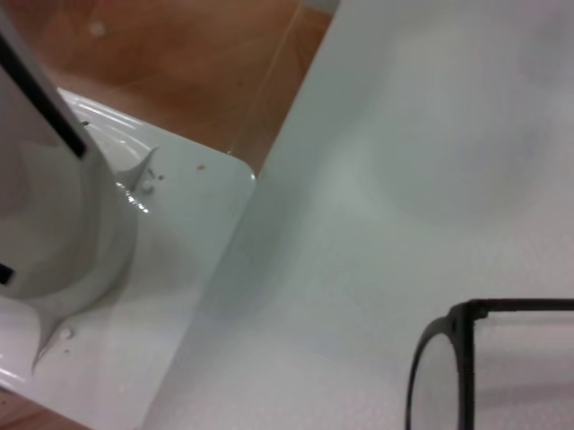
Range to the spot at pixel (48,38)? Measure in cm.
In camera coordinates, the spot at pixel (48,38) has a depth of 107.7 cm.
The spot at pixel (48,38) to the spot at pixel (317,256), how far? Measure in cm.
The spot at pixel (48,38) and the spot at pixel (317,256) are 83.2 cm apart.
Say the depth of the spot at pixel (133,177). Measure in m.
The spot at pixel (133,177) has a depth from the camera of 0.655 m.
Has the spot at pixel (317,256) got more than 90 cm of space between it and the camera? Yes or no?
No.
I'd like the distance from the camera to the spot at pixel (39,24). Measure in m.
The range from the camera to the spot at pixel (39,24) is 1.084 m.
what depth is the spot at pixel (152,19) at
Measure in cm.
The z-distance from the camera to the spot at pixel (152,19) is 107.8 cm.
